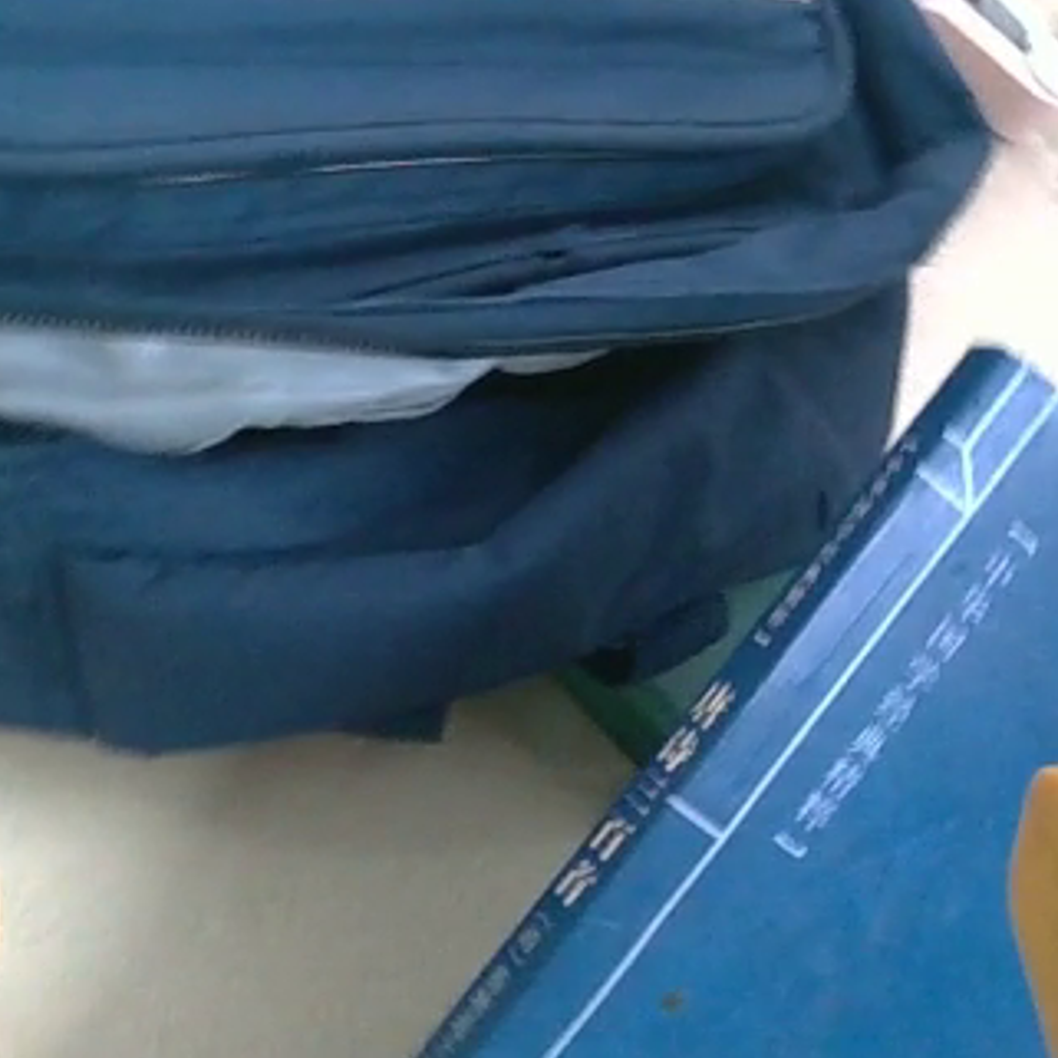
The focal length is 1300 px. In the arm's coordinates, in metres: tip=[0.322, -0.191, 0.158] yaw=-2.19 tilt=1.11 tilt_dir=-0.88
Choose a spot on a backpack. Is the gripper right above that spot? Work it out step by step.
Backpack: at (222, 149)
Where the gripper would land: (91, 1047)
Error right in the picture: about -0.014 m (measured parallel to the ground, though from here the point appears right of the landing spot)
Error up in the picture: about 0.125 m
Picture right, in the arm's axes = (cos(yaw), sin(yaw)) = (cos(-2.19), sin(-2.19)) = (-0.580, -0.814)
Picture up, in the arm's axes = (-sin(yaw), cos(yaw)) = (0.814, -0.580)
Move = error right * picture right + error up * picture up = -0.014 * (-0.580, -0.814) + 0.125 * (0.814, -0.580) = (0.110, -0.061) m
New position = tip + move = (0.322, -0.191) + (0.110, -0.061) = (0.432, -0.252) m
Distance to move = sqrt(0.110^2 + (-0.061)^2) = 0.126 m
Lined up (within 0.02 m)? 0.126 >= 0.02, so no
